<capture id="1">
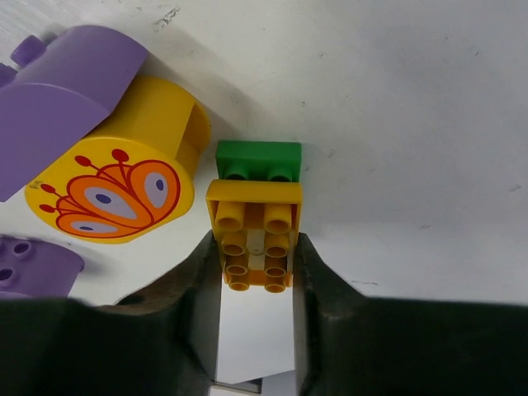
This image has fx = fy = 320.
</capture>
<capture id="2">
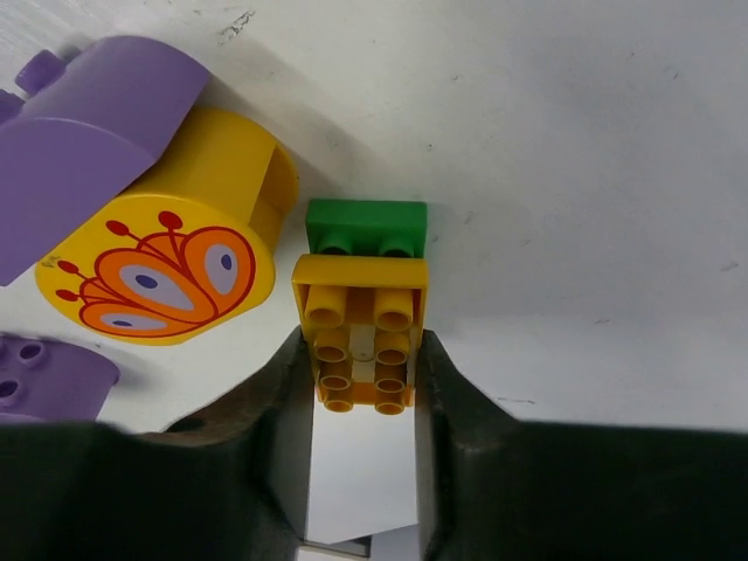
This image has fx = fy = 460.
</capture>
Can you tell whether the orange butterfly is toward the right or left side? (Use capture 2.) Left
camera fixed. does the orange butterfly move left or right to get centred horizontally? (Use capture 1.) Right
